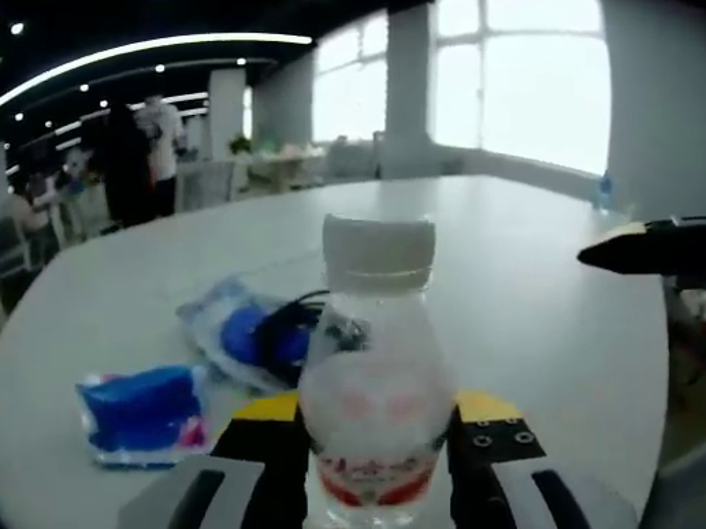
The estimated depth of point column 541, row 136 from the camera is one hundred seventy-two centimetres.
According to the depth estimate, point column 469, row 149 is two hundred twenty-eight centimetres from the camera.
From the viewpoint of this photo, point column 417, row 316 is eight centimetres away.
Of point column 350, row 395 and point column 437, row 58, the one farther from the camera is point column 437, row 58.
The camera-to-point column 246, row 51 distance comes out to three hundred ninety centimetres.
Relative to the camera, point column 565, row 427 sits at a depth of seventeen centimetres.
